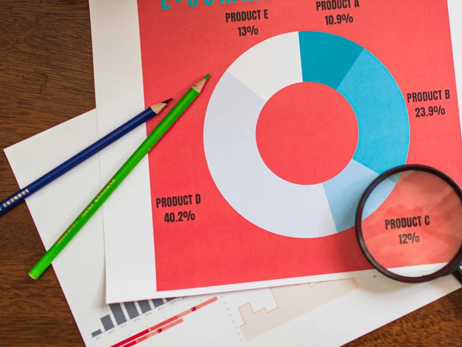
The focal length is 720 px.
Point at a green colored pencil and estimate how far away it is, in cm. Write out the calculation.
Pixel: (119, 179)
Endpoints: (30, 276), (209, 75)
Size in pixels = √((209 − 30)² + (276 − 75)²) = 269 px
True size ≈ 17.9 cm
Distance from the camera = focal length × true size / size in pixels = 720 × 17.9 / 269 = 47.9 cm
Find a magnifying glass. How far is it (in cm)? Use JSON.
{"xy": [426, 237], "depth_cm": 47.8}
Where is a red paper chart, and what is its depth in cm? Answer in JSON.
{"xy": [292, 115], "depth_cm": 48.7}
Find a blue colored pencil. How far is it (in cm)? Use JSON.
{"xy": [50, 175], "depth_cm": 48.2}
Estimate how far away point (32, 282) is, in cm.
48.5
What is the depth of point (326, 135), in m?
0.486
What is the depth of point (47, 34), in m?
0.491
